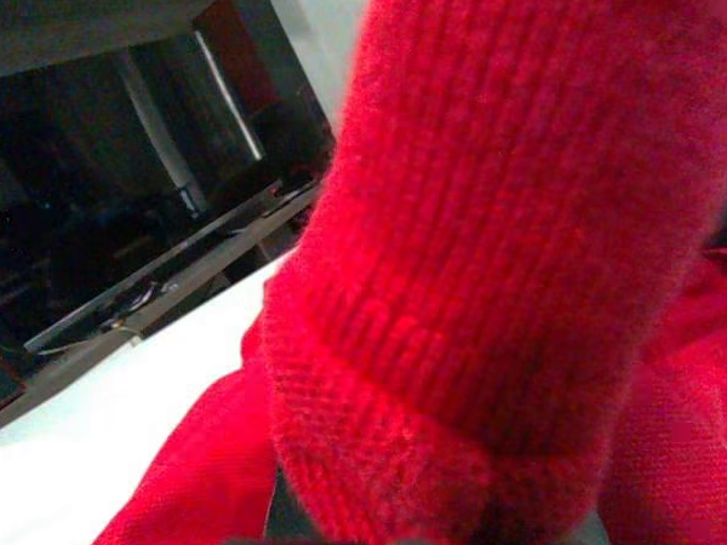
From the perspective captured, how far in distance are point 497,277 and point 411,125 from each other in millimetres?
26

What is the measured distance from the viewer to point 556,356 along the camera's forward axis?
0.076m

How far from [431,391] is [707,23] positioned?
2.61 inches

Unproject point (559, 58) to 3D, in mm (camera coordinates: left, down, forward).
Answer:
(-26, -28, 64)

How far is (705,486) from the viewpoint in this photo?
8.5 centimetres

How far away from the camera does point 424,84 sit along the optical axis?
71mm

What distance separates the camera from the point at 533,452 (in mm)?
79

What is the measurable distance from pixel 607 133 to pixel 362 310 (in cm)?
4.4

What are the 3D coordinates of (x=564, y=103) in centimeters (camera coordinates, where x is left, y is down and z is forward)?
(-2.7, -2.3, 6.6)

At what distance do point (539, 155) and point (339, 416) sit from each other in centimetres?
5.0

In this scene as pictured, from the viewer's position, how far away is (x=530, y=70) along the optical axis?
0.065 metres

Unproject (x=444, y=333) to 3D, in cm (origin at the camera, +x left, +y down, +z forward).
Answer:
(-1.2, 0.9, 7.6)

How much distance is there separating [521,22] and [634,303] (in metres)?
0.045

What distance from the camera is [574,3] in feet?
0.209

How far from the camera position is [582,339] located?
7.5 cm

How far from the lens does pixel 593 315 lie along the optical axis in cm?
7.5

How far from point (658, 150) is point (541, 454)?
50 millimetres

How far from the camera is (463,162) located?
7.1 cm
